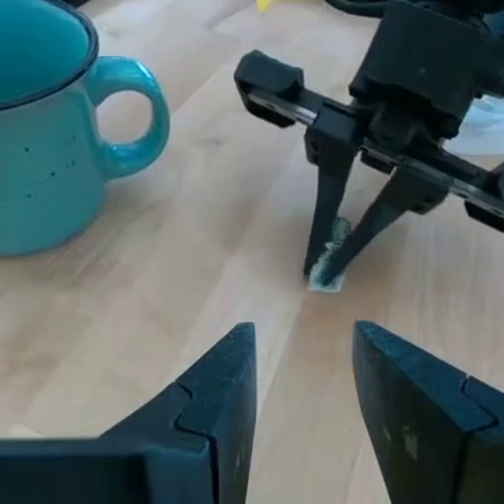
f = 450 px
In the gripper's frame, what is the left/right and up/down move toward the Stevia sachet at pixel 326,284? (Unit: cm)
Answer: right: 2.8 centimeters, down: 4.9 centimeters
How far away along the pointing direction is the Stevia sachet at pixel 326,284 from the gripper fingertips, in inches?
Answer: 5.6 inches
